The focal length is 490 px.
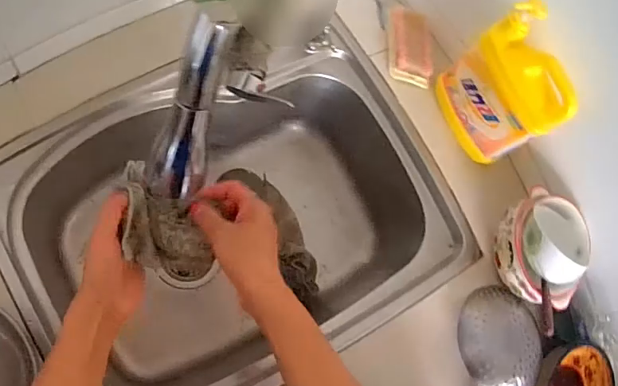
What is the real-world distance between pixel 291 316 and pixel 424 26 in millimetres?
546

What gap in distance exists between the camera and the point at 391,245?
29.56 inches

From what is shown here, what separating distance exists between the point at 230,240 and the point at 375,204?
0.393 meters

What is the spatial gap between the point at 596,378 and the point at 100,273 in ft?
2.399

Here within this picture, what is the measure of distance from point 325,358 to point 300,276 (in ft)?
1.303

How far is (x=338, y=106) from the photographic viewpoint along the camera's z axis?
0.716 metres

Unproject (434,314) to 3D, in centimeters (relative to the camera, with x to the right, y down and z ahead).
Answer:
(17.2, 15.2, 62.7)

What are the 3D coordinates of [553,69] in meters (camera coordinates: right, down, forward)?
(0.309, -0.161, 0.540)

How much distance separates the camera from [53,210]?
0.690 metres

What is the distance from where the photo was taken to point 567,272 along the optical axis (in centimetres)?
57.9

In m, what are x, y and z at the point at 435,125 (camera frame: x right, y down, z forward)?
(0.189, -0.102, 0.702)

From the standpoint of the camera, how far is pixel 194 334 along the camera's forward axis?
72.2 cm

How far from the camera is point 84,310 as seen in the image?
1.226 feet

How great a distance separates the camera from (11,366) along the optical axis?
0.402 meters

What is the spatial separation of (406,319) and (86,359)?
1.354 feet

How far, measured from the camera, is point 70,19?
21.06 inches

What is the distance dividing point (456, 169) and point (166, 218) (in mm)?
437

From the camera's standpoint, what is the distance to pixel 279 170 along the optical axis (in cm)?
81.8
